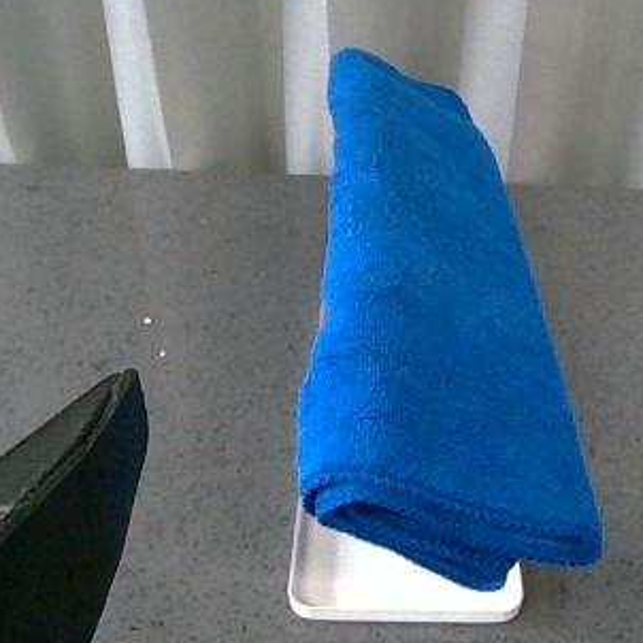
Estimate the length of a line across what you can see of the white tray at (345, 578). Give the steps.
True size ≈ 10.4 cm
Opposite edges: (291, 558), (511, 619)
Size in the image = √((511 - 291)² + (619 - 558)²) = 228 px
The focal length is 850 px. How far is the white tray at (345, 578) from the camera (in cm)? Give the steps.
Depth = focal length · true size / size in the image = 850 · 10.4 / 228 = 38.8 cm
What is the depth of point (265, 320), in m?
0.554
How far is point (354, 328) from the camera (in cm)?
32.5
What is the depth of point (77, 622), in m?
0.084
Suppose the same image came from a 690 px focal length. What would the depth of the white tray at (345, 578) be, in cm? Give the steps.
Depth = focal length · true size / size in the image = 690 · 10.4 / 228 = 31.5 cm
